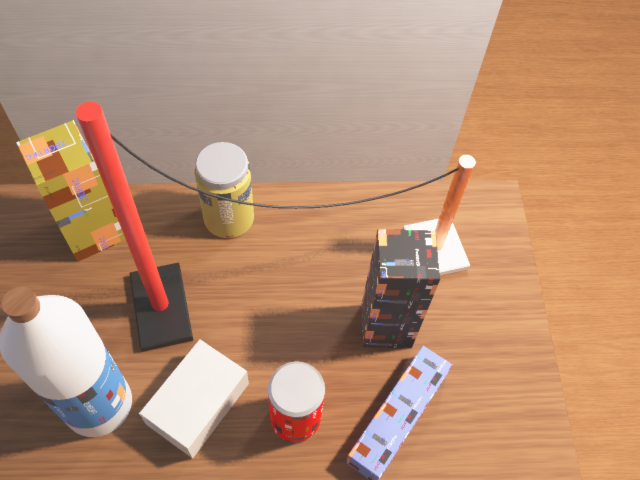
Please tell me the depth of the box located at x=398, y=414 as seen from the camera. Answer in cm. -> 88.4 cm
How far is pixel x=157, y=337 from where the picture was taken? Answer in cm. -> 95.0 cm
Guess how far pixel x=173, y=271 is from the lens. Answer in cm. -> 100.1 cm
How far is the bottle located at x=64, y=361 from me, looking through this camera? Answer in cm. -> 69.7 cm
